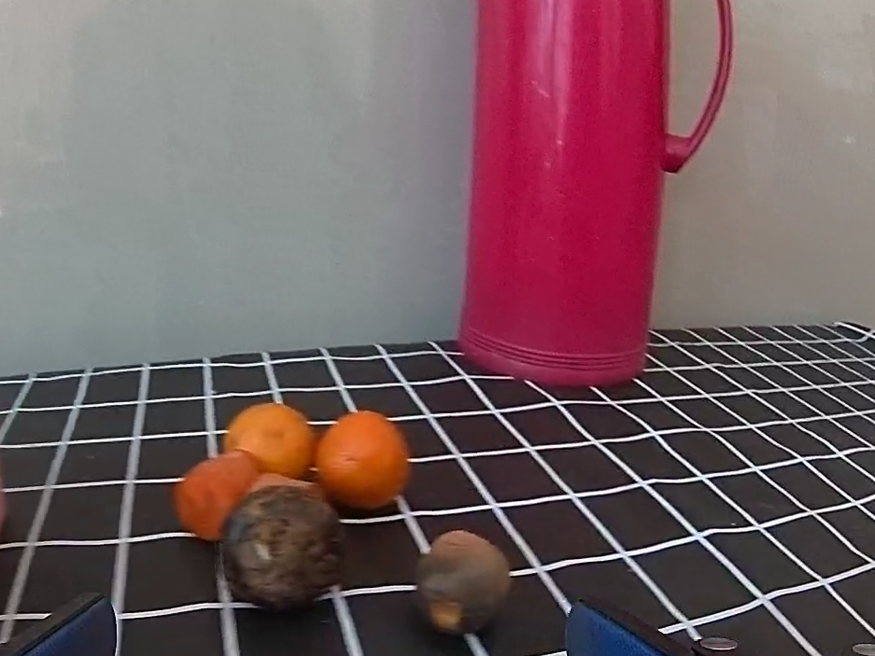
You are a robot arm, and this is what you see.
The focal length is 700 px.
In a depth map where nearer surfaces are rendered brighter, which of the dark wrinkled fruit at x=283, y=536 or the red flask would appear darker?
the red flask

To start with the leftmost of the two items in the image, which should the arm pick up, the dark wrinkled fruit at x=283, y=536 or the red flask?
the dark wrinkled fruit

If the picture were mirrored vertically, on which side of the red flask would the orange fruit at x=360, y=455 show up, right or left?
left

